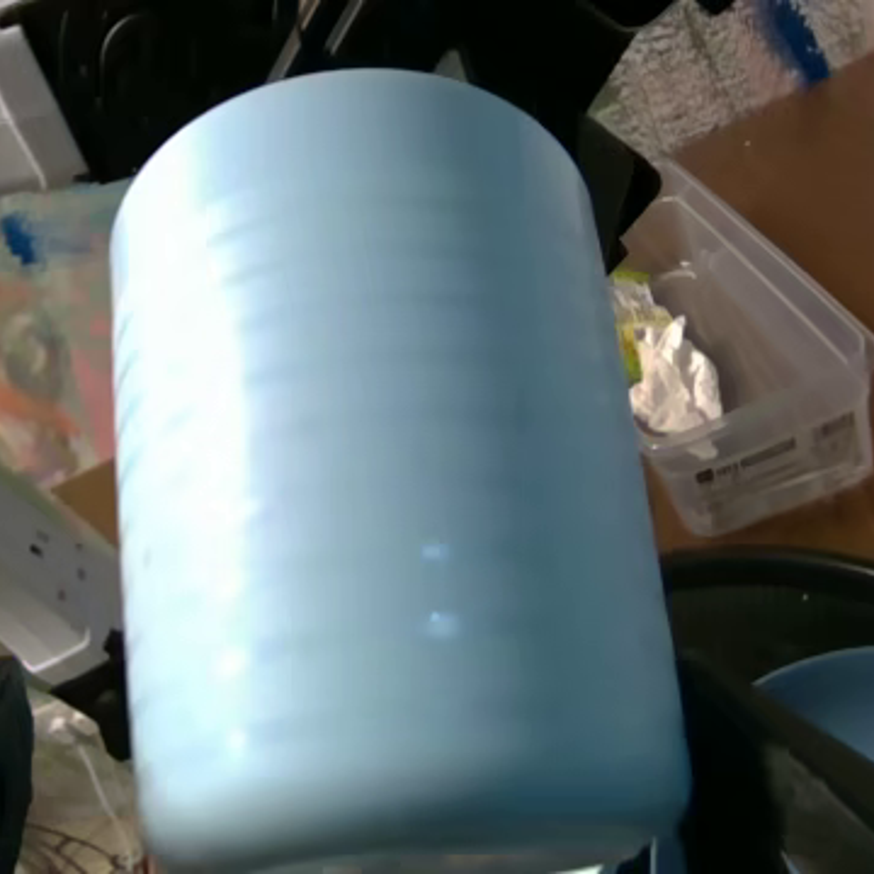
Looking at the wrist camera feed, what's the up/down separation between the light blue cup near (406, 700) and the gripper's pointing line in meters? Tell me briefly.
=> Target offset 0.022 metres up.
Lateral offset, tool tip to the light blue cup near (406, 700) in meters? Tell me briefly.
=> Estimate: 0.005 metres right.
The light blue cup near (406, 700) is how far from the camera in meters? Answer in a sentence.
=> I'd say 0.068 metres.
